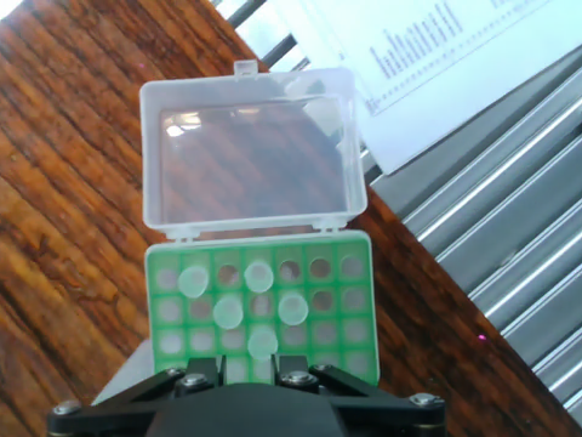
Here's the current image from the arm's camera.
Let me know the depth of the point at [112, 120].
A: 17 cm
B: 42 cm
C: 26 cm
D: 10 cm
B
Estimate depth: the point at [511, 380].
A: 93 cm
B: 45 cm
B
What depth would a depth sensor at the camera report for the point at [108, 372]?
A: 43 cm
B: 88 cm
A
Camera-to-point at [439, 378] range?
A: 27 cm
B: 44 cm
C: 72 cm
B
How far away does the point at [532, 344] sit from the point where this was shot?
A: 104 cm
B: 45 cm
C: 68 cm
D: 159 cm
B
Range to the point at [23, 222]?
A: 23 cm
B: 42 cm
B
